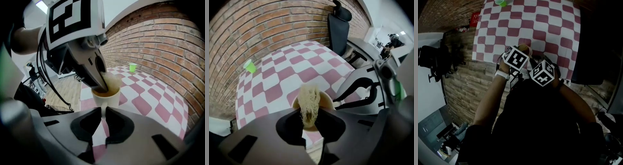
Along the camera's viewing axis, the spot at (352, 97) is 19.5 centimeters out.
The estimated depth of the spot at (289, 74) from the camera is 23.7 centimeters.
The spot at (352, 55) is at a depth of 122.1 centimeters.
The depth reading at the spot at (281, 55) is 30.8 centimeters.
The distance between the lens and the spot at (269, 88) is 20.3 centimeters.
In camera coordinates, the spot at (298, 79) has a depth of 22.8 centimeters.
